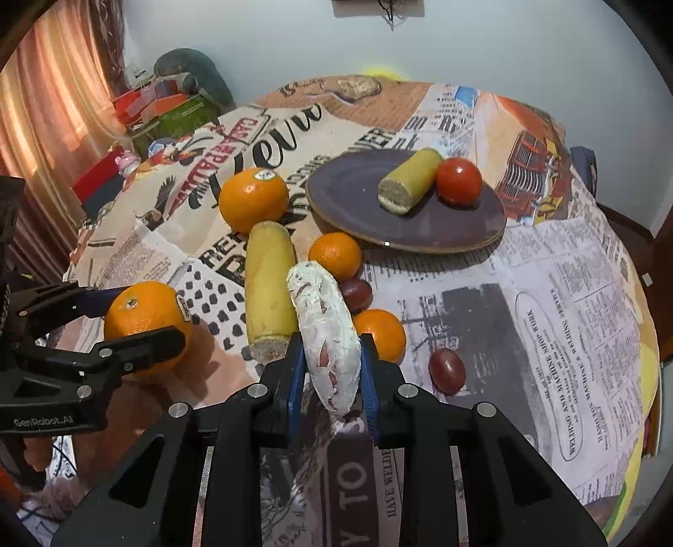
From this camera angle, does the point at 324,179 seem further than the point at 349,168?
No

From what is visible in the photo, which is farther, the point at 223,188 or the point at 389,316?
the point at 223,188

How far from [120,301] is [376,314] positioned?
0.154m

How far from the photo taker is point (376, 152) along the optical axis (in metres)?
0.286

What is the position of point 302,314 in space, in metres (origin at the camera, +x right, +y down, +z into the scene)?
(-0.012, 0.016, 0.115)

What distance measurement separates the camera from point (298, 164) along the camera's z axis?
0.309m

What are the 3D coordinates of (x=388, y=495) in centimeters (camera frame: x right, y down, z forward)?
(3.1, 11.2, 9.7)

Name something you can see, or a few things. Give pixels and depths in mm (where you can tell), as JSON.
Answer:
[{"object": "pomelo wedge", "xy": [325, 332], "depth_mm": 105}, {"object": "curtain", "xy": [49, 110]}, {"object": "dark plate", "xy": [349, 198], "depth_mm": 238}, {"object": "tomato", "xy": [458, 181], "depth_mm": 206}, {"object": "newspaper-print cloth", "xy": [567, 319]}]

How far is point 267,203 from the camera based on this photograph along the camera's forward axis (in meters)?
0.213

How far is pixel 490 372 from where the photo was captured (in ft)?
0.433

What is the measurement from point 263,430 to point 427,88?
618mm

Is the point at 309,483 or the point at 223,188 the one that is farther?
the point at 223,188

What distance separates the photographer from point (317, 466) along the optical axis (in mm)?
109

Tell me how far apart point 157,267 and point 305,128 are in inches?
11.47

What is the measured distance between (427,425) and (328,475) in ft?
0.264

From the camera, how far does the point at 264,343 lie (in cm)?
13.2

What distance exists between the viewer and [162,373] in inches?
5.79

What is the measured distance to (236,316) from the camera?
178 mm
